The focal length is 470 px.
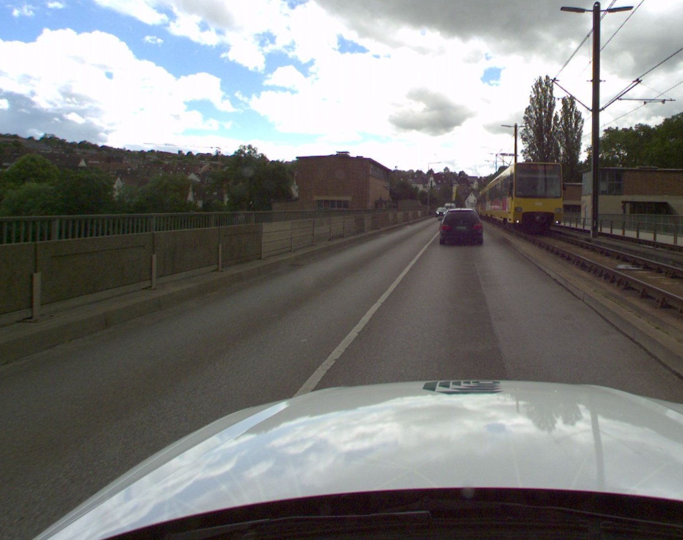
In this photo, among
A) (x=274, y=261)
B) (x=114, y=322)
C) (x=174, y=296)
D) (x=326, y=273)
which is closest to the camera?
(x=114, y=322)

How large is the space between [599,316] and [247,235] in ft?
27.7

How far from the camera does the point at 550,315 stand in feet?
20.8

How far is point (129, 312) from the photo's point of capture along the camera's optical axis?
757 cm

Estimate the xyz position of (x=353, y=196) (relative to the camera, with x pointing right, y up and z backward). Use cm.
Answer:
(222, 1110, -7366)

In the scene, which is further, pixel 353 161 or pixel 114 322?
pixel 353 161

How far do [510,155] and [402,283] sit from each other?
99.2 ft

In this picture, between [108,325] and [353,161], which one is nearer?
[108,325]

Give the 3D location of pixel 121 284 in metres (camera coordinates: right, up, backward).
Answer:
(-3.09, -0.15, -8.02)

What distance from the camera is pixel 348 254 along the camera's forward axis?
52.7 feet

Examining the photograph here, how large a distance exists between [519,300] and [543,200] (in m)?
16.3

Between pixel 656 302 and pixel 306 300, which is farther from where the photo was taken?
pixel 306 300

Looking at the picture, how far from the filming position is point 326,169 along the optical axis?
74161mm

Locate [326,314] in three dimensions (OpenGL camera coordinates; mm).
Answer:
(-153, -628, -7348)

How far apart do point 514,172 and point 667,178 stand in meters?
26.7

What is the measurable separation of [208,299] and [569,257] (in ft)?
28.5

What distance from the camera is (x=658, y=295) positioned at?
638 cm

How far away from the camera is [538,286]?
8572mm

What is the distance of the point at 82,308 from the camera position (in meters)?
7.38

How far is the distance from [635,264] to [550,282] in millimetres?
3729

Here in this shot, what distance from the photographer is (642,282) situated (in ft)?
26.8

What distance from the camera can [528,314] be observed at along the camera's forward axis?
643 centimetres

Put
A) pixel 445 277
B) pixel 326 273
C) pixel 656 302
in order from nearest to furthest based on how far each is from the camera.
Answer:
pixel 656 302 → pixel 445 277 → pixel 326 273
